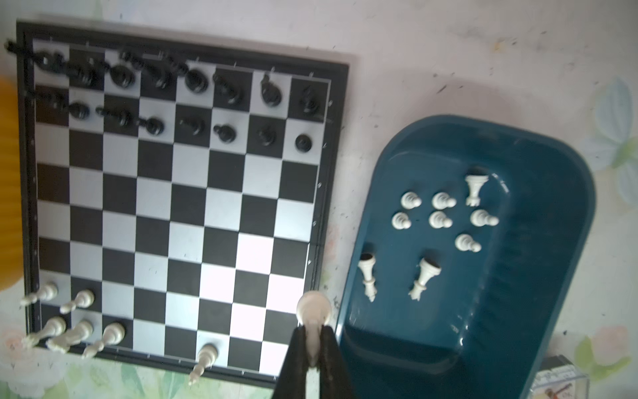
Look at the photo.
The blue tray near (539, 193) has a depth from the camera of 196 mm.
The board near (173, 206) lies at roughly 225 mm from the camera.
The point at (262, 125) lies at roughly 212 mm from the camera.
The picture puts the point at (191, 136) at a depth of 216 mm.
From the viewpoint of this photo, the point at (493, 381) is 207 mm away.
Judging by eye, the point at (507, 302) is 210 mm from the camera.
The point at (460, 185) appears at a camera distance of 226 mm.
The distance from the camera to the point at (468, 364) comes out to 235 mm.
